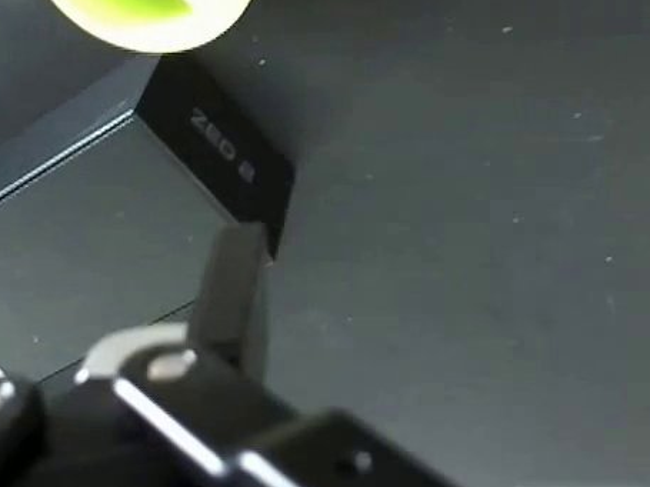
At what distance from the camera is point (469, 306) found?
0.60m

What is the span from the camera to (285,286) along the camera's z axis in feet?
2.00

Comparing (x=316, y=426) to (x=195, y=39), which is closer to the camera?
(x=316, y=426)

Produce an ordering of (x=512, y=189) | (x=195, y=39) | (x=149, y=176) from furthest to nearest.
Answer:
(x=512, y=189) → (x=149, y=176) → (x=195, y=39)

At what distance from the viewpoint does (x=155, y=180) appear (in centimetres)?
47.0

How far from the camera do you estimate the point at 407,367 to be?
64.0 centimetres

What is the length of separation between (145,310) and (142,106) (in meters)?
0.11

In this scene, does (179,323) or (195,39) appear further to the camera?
(179,323)

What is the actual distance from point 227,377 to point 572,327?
20.16 inches

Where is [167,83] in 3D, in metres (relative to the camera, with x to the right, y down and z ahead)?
(-0.073, -0.074, 0.483)

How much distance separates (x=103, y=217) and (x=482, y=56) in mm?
195

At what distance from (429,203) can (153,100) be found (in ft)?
0.55

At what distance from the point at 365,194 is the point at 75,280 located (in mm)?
155

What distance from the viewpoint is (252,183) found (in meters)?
0.51

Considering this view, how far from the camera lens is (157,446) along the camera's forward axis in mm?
112

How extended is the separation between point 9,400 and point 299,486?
35 millimetres

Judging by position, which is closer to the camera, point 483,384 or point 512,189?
point 512,189

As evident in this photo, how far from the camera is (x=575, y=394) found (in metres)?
0.64

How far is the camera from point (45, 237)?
1.636ft

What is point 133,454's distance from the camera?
0.11 metres

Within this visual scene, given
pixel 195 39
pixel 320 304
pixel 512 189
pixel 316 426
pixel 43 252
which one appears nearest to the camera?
pixel 316 426

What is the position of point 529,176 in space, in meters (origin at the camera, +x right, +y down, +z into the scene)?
(0.106, -0.035, 0.539)

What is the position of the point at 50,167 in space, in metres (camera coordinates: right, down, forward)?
(-0.123, -0.034, 0.473)
